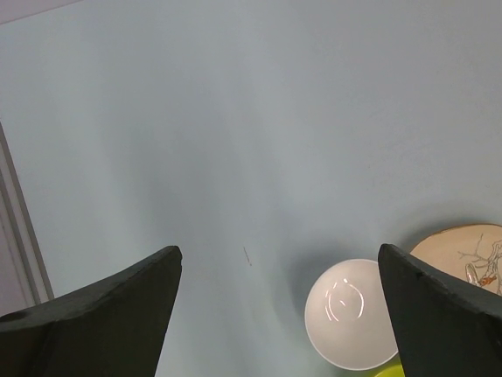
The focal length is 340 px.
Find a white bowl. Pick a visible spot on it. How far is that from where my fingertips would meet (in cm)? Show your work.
Where the fingertips would meet: at (278, 253), depth ≈ 14.9 cm
White bowl: at (352, 313), depth ≈ 42.5 cm
Forward = object depth - fingertip depth = 42.5 - 14.9 = 27.6 cm
Right of the fingertips ≈ 8.8 cm
Down from the fingertips ≈ 10.8 cm
Distance = sqrt(forward^2 + right^2 + down^2) = sqrt(27.6^2 + 8.8^2 + 10.8^2) = 30.9 cm
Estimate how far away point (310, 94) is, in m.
0.439
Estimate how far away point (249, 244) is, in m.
0.429
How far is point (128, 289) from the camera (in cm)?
9.9
